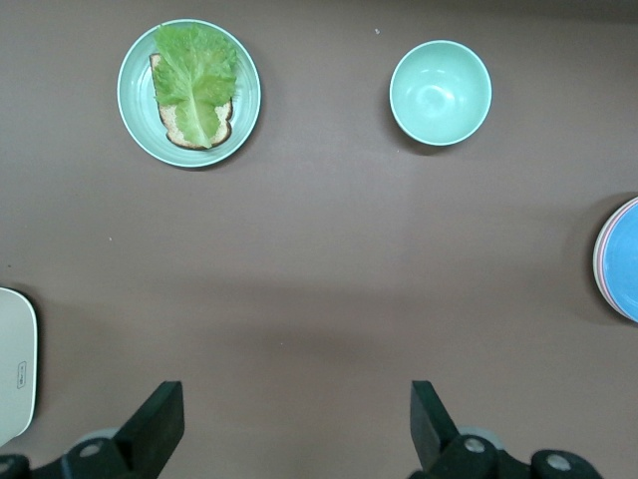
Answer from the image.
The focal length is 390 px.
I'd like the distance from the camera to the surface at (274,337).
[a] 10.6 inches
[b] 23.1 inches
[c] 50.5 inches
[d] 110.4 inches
b
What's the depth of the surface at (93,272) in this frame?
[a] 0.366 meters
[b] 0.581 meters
b
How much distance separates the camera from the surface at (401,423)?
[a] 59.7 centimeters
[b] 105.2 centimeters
a
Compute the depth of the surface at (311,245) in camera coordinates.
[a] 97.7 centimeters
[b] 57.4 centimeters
b
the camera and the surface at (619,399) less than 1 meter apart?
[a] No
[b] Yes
b
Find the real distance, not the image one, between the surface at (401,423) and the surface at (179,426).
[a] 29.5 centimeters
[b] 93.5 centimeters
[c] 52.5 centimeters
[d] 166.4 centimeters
c
